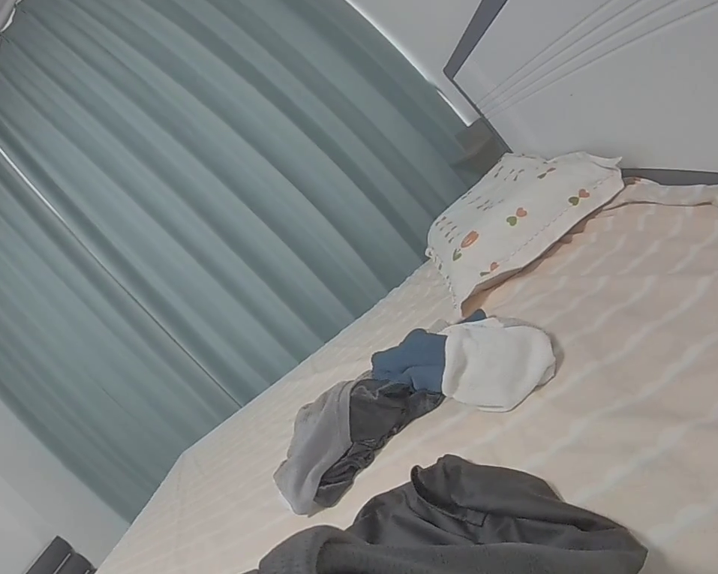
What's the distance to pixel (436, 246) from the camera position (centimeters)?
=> roughly 117 centimetres
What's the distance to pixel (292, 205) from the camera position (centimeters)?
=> roughly 172 centimetres
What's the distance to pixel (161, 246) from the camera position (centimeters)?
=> roughly 177 centimetres
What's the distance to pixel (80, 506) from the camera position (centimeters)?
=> roughly 205 centimetres
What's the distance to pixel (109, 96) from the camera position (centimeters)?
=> roughly 159 centimetres
